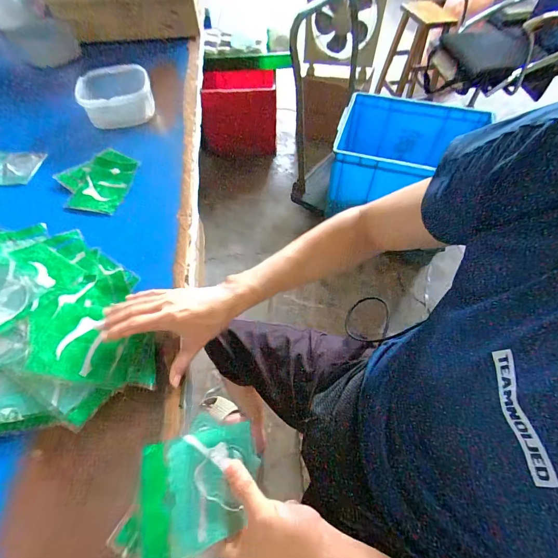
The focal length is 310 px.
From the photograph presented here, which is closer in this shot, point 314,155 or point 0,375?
point 0,375

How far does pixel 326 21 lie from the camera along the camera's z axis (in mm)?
1565

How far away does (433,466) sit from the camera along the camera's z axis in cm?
38.9

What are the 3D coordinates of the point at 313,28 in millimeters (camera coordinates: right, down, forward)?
(170, -1234, 1520)

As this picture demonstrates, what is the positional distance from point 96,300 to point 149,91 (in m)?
0.56

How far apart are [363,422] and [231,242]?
3.572 feet

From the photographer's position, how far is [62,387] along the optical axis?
38.9cm

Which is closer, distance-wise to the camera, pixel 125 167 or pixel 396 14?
pixel 125 167

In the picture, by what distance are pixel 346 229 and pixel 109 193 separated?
1.536ft

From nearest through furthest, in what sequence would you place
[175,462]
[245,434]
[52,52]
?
[175,462], [245,434], [52,52]

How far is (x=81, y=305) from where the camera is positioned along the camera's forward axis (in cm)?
45.1

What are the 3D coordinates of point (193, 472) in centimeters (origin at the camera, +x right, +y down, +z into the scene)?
(-8.7, 19.7, 31.6)

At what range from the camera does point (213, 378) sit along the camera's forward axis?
44.04 inches

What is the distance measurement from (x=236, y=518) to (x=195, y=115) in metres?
0.86

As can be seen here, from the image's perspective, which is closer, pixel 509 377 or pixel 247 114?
pixel 509 377

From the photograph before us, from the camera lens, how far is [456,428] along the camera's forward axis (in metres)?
0.40

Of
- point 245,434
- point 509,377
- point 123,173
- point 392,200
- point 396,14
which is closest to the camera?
point 509,377

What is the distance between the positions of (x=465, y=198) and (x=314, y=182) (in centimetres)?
113.5

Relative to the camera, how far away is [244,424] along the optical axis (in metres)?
0.37

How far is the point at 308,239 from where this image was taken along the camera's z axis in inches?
17.81

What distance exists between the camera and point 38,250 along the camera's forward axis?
48.5 cm

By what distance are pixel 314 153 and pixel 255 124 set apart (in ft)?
1.50

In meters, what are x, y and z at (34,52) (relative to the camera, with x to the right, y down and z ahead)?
(-0.931, -0.862, 1.177)
